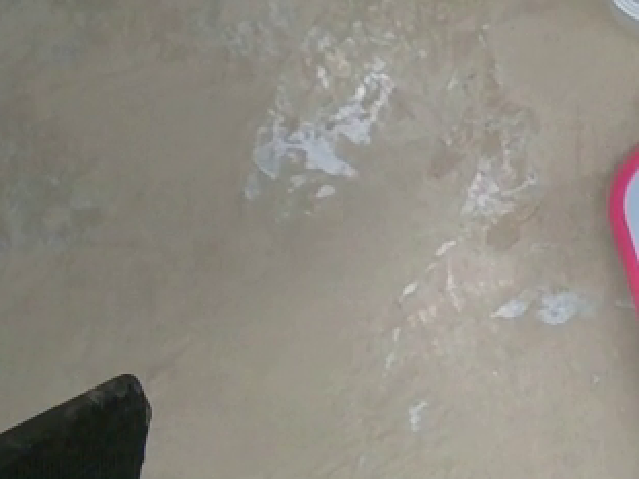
Query: Is pixel (288, 225) less than 10 inches from the camera?
Result: No.
Query: Let me know the depth of pixel (547, 171). In inches, please.
Result: 13.3 inches.
Query: Depth reading at pixel (395, 54) in inches?
Result: 14.1 inches.
Query: Depth estimate for pixel (292, 50), please. In inches, please.
Result: 14.7 inches.
Query: Pixel (436, 142) to pixel (405, 247), how far in inches?
Result: 1.7 inches.
Query: Work out how far pixel (436, 142) is from the camera's viewpoint. In inches, please.
Result: 13.9 inches.
Query: please estimate depth for pixel (405, 247)
In inches, please.
Result: 14.2 inches.
Query: Guess how far pixel (580, 350) is from the lens. In inches, please.
Result: 13.2 inches.
